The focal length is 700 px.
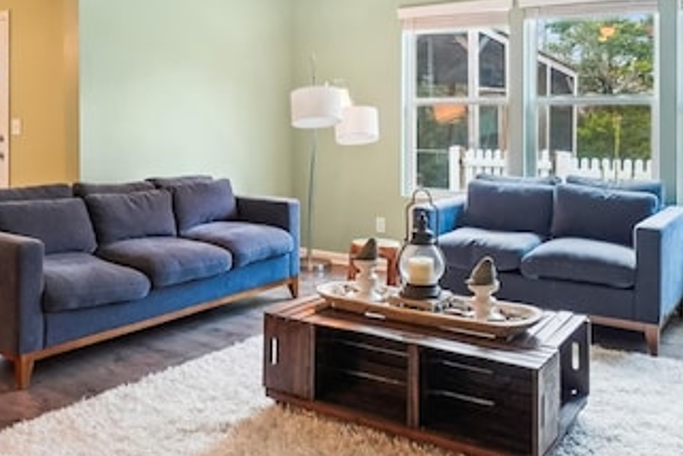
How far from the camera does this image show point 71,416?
2897 millimetres

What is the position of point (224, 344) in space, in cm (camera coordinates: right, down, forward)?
(-65, 63, 390)

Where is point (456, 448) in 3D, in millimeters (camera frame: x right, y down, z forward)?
(403, 770, 2575)

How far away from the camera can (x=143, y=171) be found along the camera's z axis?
16.8 ft

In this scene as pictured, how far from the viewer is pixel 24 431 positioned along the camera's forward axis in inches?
109

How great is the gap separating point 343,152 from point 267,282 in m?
1.82

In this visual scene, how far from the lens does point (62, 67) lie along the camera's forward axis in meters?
5.17

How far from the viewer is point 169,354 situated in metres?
3.72

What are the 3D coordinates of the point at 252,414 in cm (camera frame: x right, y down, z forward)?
(-37, 75, 293)

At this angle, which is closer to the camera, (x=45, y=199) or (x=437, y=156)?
(x=45, y=199)

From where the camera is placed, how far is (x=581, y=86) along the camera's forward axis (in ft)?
16.1

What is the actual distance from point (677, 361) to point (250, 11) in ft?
13.6

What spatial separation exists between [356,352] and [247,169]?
319 centimetres

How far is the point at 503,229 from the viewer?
466 centimetres

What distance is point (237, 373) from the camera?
3.38m

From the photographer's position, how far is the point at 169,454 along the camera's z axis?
259 centimetres

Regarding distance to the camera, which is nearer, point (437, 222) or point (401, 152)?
point (437, 222)

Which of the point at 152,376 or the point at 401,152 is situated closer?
the point at 152,376

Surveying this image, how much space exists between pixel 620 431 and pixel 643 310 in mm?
1096

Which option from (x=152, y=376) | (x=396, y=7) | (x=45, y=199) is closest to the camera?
(x=152, y=376)

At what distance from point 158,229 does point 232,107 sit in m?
1.71

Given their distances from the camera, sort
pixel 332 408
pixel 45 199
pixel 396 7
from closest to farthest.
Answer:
pixel 332 408 < pixel 45 199 < pixel 396 7

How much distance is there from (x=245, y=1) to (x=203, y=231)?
2.29 metres
